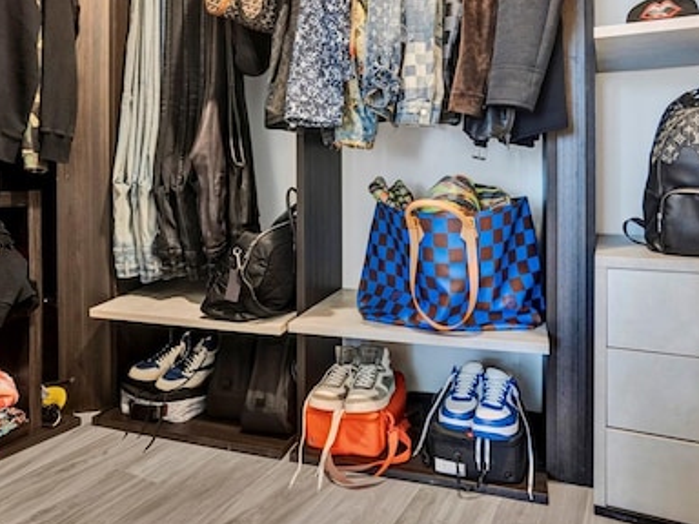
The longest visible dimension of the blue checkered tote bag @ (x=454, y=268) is 1.5 feet.
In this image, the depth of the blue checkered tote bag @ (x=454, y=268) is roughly 5.7 feet.
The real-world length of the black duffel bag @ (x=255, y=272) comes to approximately 1.4 feet.
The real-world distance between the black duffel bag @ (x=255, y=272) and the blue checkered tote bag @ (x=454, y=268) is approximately 1.8 feet.
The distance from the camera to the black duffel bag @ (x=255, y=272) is 6.2 feet.
